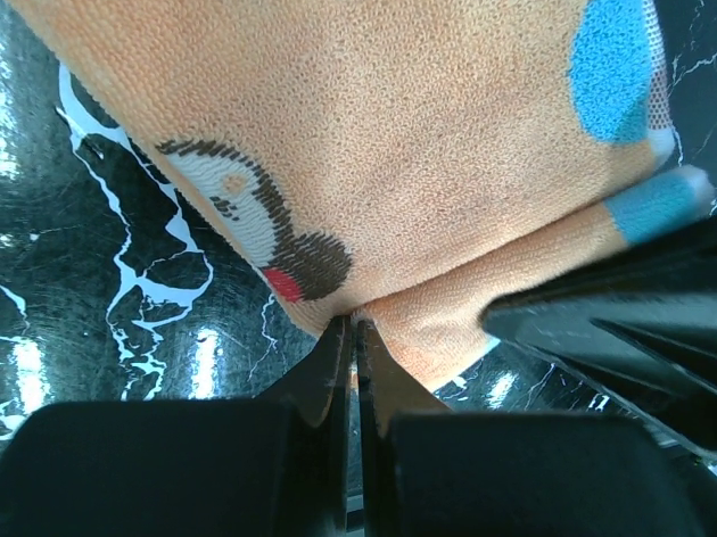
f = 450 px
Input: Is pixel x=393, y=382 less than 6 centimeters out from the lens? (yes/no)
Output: no
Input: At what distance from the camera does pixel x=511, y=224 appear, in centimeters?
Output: About 13.1 centimeters from the camera.
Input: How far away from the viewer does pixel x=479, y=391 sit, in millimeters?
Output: The depth is 229 millimeters.
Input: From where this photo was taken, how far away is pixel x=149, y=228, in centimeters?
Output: It's 11.7 centimeters away.
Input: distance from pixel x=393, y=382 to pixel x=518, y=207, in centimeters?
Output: Best guess: 6.8 centimeters.
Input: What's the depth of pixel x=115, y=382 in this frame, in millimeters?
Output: Maybe 140 millimeters.
